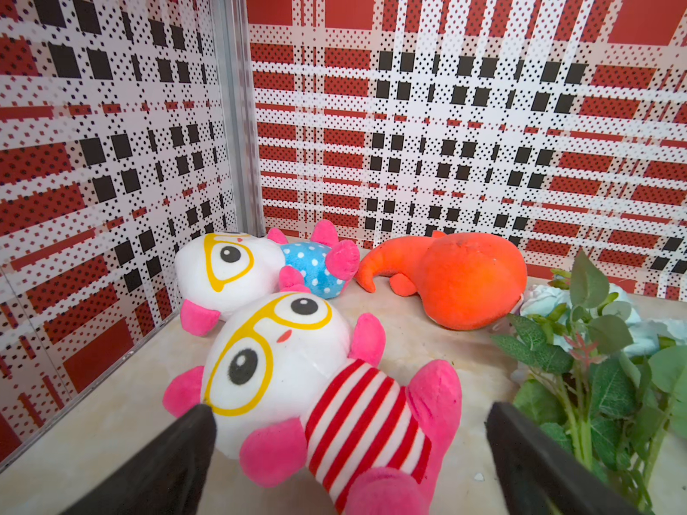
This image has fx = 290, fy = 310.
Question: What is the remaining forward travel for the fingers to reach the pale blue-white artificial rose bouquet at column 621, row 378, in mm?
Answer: About 88 millimeters

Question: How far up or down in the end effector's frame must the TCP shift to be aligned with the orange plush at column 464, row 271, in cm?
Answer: Down by 6.8 centimeters

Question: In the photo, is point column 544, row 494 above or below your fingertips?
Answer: Below

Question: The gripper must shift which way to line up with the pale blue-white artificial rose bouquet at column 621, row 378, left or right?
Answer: Right

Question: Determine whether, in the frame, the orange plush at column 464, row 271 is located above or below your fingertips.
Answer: Above

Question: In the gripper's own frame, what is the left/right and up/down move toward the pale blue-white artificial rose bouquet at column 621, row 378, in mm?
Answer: Right by 199 millimeters / down by 84 millimeters

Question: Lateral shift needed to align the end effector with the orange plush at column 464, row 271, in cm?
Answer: Right by 12.3 centimeters

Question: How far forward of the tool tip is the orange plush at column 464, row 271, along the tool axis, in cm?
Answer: About 20.9 centimeters

